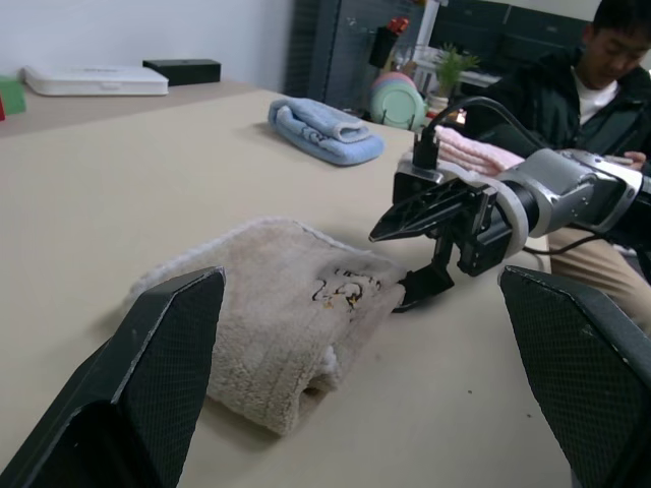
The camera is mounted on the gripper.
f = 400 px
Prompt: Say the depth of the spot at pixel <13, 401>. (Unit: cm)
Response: It's roughly 18.4 centimetres from the lens.

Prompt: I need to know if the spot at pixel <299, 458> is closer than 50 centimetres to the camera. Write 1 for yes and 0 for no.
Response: 1

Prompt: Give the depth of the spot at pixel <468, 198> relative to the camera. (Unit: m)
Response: The camera is 0.265 metres from the spot at pixel <468, 198>.

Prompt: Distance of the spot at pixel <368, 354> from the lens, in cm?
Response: It's about 25.7 centimetres away.

